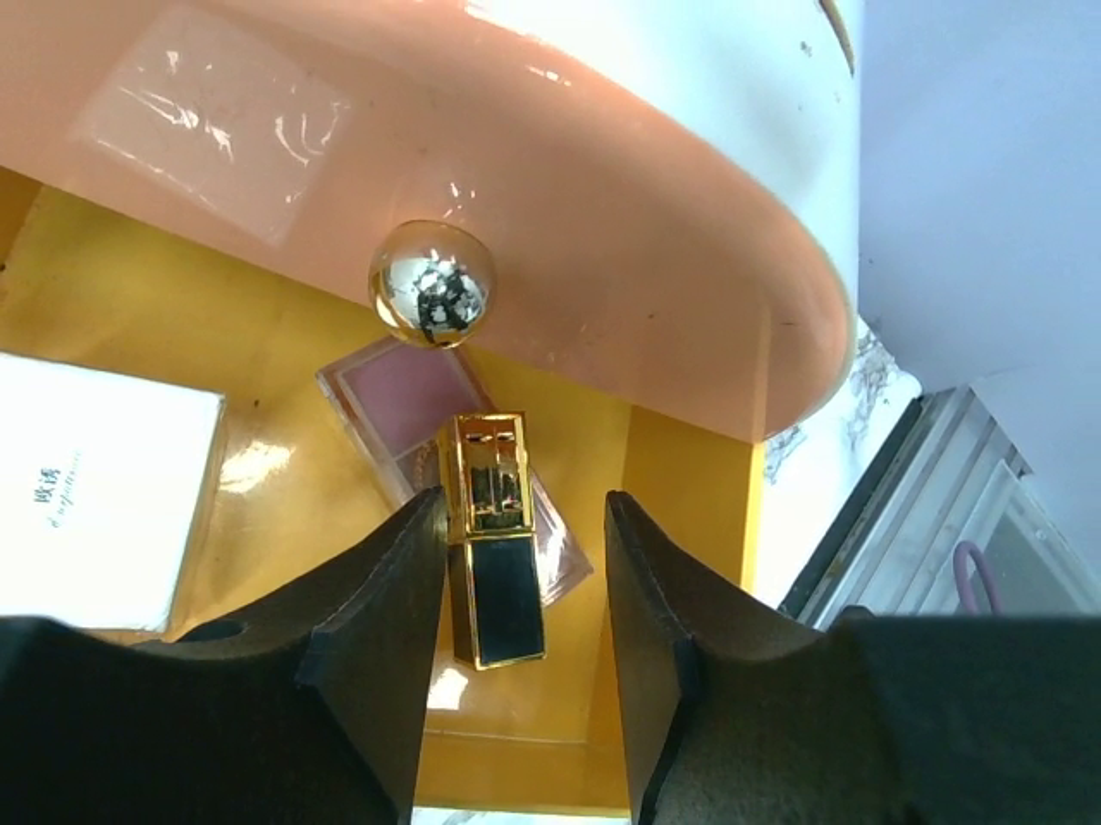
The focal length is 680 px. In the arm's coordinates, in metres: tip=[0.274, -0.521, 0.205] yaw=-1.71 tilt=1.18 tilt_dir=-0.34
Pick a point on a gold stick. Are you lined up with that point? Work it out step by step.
Gold stick: at (492, 557)
Going straight down, the gripper lands at: (425, 538)
Error right in the image ≈ 0.012 m
Error up in the image ≈ -0.008 m
Image right, in the arm's axes = (cos(yaw), sin(yaw)) = (cos(-1.71), sin(-1.71)) = (-0.139, -0.990)
Image up, in the arm's axes = (-sin(yaw), cos(yaw)) = (0.990, -0.139)
Move = error right · image right + error up · image up = 0.012 · (-0.139, -0.990) + (-0.008) · (0.990, -0.139) = (-0.010, -0.011) m
New position = tip + move = (0.274, -0.521) + (-0.010, -0.011) = (0.264, -0.532) m
Length of the move = √((-0.010)² + (-0.011)²) = 0.015 m
Lined up (within 0.02 m)? 0.015 < 0.02, so yes
